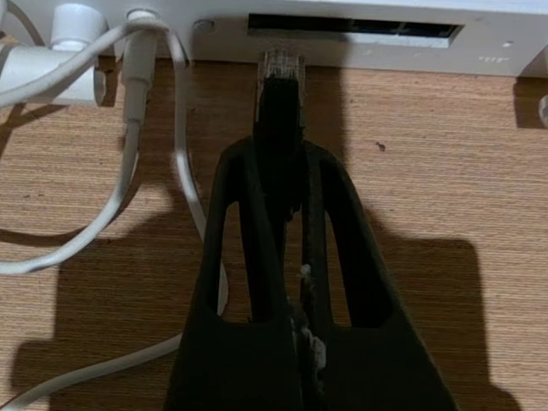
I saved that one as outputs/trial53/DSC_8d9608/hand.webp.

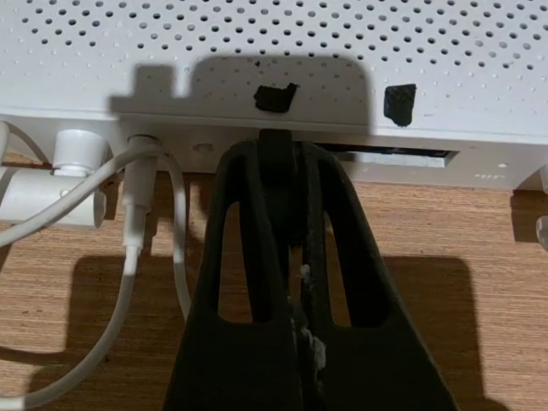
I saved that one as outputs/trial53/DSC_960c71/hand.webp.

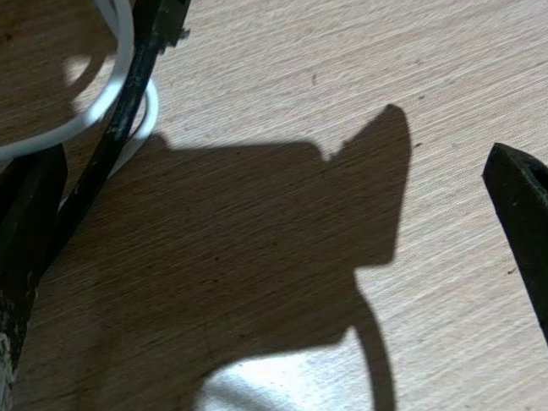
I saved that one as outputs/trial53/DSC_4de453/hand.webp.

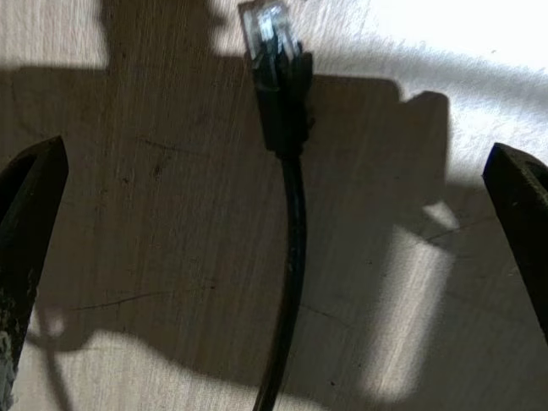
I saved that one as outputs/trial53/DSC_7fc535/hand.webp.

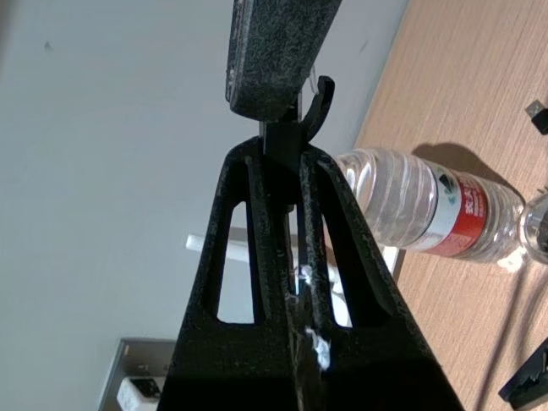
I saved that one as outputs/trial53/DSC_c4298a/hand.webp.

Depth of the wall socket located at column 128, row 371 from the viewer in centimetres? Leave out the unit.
54.8
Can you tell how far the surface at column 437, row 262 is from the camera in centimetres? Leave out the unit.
54.5
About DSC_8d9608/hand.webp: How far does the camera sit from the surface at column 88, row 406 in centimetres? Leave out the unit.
14.0
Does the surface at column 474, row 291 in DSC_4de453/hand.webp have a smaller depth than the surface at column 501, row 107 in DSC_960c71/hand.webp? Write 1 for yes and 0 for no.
0
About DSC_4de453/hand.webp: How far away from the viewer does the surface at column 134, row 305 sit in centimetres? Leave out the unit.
14.6
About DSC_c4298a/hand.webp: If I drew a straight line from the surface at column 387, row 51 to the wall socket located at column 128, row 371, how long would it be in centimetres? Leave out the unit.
44.7
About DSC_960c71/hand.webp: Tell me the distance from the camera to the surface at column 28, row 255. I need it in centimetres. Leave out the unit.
15.9
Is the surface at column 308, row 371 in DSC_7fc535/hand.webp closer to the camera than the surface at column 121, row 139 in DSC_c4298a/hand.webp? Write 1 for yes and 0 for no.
1
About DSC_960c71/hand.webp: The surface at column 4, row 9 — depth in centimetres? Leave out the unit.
14.1
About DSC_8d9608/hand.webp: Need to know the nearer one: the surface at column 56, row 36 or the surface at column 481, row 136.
surface at column 56, row 36
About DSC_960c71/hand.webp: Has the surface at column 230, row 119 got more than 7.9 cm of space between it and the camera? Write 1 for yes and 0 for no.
1
